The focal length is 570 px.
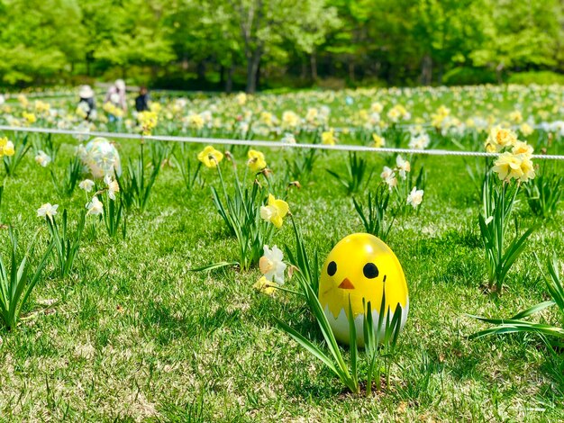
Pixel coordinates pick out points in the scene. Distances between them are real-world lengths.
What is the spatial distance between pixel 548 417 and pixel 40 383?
2.00 metres

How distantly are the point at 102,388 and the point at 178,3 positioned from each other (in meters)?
34.2

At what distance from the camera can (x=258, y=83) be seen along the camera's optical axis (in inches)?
1567

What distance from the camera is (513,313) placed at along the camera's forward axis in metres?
2.94

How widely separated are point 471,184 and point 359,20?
37.0m

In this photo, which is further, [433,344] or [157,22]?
[157,22]

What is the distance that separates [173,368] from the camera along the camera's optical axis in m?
2.48

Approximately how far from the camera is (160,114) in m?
8.76

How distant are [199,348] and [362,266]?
32.6 inches

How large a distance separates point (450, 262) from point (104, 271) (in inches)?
83.6

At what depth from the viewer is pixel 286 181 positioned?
500cm

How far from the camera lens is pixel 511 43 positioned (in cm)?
3209

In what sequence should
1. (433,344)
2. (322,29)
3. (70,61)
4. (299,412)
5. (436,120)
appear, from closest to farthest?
(299,412)
(433,344)
(436,120)
(322,29)
(70,61)

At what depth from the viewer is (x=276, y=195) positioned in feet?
13.5

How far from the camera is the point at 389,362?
2428 mm

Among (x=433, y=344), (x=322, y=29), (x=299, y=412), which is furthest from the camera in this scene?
(x=322, y=29)

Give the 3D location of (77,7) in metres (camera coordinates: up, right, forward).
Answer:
(12.93, -12.93, 36.28)

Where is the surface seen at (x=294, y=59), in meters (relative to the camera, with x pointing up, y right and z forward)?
(11.28, 0.90, 42.56)

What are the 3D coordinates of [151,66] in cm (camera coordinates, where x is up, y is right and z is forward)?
(1130, -1011, 4450)

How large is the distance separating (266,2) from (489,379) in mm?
29641

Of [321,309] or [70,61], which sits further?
[70,61]

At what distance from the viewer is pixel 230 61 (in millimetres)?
34688

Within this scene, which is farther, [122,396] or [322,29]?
[322,29]
